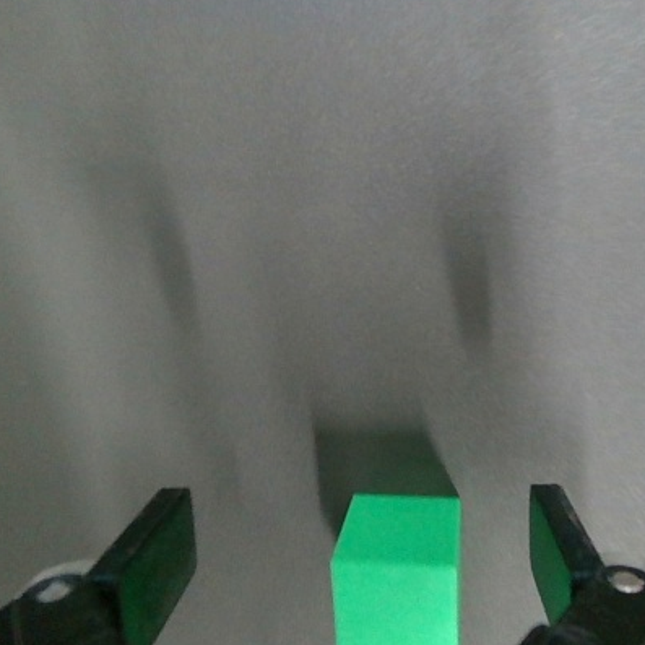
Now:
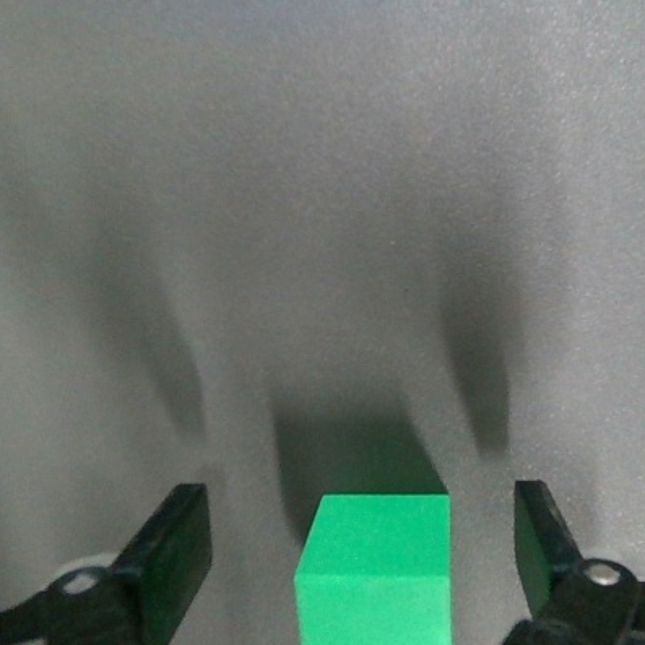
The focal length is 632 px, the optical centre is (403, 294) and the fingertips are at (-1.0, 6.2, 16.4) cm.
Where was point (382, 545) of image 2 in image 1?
[402, 539]
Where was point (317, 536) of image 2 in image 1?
[349, 529]
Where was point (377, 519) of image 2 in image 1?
[399, 516]
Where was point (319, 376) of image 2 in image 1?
[352, 395]
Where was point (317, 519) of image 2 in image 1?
[349, 514]
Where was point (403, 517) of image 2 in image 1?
[420, 516]
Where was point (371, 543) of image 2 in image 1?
[393, 536]
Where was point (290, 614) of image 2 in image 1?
[325, 594]
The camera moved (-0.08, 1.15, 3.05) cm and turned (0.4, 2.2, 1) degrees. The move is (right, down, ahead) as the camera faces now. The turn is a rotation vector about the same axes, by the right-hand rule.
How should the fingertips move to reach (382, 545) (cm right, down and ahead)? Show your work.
Match in image 1: (402, 539)
Lens distortion: small
Without the rotation = (402, 539) rotated by (-0.4, -2.2, -1) degrees = (382, 544)
Disparity in y = 544 - 545 = -1 px, too small to triangulate
Depth by eye ≈ 14.8 cm
Right of the camera = (x - centre x) · depth / focal length = (382 - 403) · 14.8 / 632 = -0.5 cm
Down from the camera = (y - centre y) · depth / focal length = (545 - 294) · 14.8 / 632 = 5.9 cm
Offset = (right, down, depth) - fingertips = (-0.5, 5.9, 14.8) - (-1.0, 6.2, 16.4) = (0.5, -0.3, -1.6) cm
Between the fingers? yes
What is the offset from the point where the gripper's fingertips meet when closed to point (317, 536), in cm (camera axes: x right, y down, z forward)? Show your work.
Match in image 1: (349, 529)
Lens distortion: small
Without the rotation = (349, 529) rotated by (-0.4, -2.2, -1) degrees = (328, 536)
Disparity in x = 328 - 317 = 11 px
Pixels from centre = 328 - 403 = -75 px
Depth = (focal length · move right - pixels from centre · move ahead) / disparity = (632 · (-0.08) - (-75) · 3.05) / 11 = (-50.56 - (-228.75)) / 11 = 178.19 / 11 = 16.2 cm
Right of the camera = (x - centre x) · depth / focal length = (317 - 403) · 16.2 / 632 = -2.2 cm
Down from the camera = (y - centre y) · depth / focal length = (536 - 294) · 16.2 / 632 = 6.2 cm
Offset = (right, down, depth) - fingertips = (-2.2, 6.2, 16.2) - (-1.0, 6.2, 16.4) = (-1.2, 0.0, -0.2) cm
Between the fingers? yes
